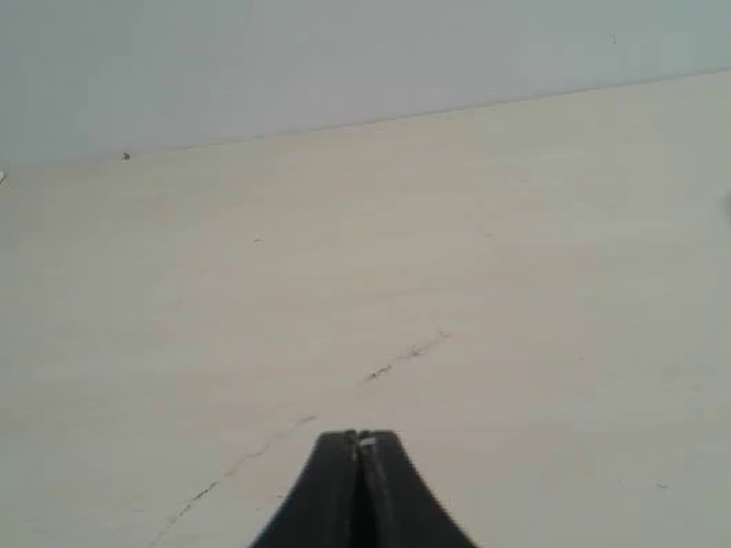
- If I wanted my jaws lined up with the thin dark scratch near (402, 358), how far would I slide sideways?
- Right 28 millimetres.
- Along the approach direction, how far is the thin dark scratch near (402, 358) past the fingertips?
- Approx. 250 millimetres.
